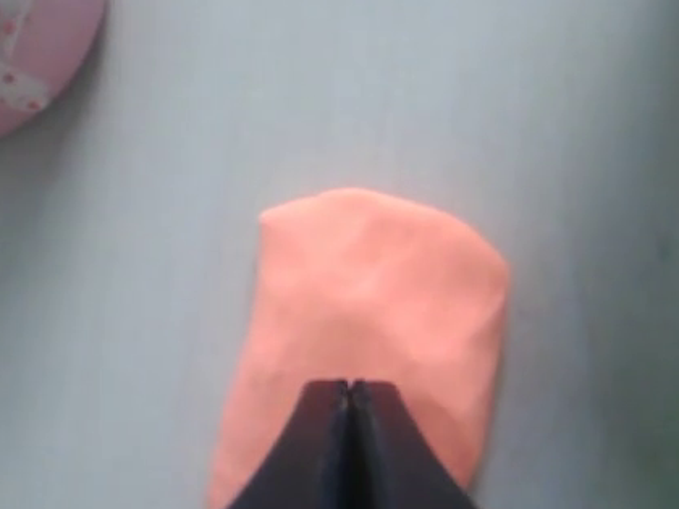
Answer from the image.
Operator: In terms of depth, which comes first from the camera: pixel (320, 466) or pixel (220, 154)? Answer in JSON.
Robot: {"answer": "pixel (320, 466)"}
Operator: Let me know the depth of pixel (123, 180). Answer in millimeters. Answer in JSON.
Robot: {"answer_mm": 139}
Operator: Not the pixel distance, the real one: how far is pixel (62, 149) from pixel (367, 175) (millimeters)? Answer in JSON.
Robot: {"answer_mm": 54}
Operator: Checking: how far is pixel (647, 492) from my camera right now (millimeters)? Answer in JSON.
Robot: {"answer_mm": 131}
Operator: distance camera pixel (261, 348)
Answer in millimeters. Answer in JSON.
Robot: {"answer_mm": 129}
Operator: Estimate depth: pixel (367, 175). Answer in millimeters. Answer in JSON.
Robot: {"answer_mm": 134}
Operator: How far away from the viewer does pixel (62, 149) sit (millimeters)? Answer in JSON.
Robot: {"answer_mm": 140}
